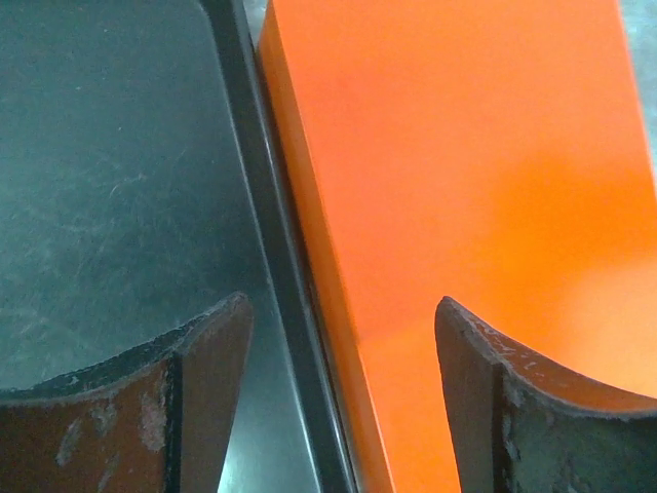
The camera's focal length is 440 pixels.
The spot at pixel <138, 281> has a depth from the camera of 22.9 cm.
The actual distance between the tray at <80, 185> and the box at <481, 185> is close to 19.5 cm.
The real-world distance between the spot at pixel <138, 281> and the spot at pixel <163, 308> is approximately 1.8 cm.
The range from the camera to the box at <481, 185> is 20.8 cm.
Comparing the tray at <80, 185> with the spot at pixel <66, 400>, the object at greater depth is the tray at <80, 185>.
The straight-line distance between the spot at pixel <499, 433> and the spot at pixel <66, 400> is 7.1 cm.
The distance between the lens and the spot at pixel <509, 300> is 21.0 cm.
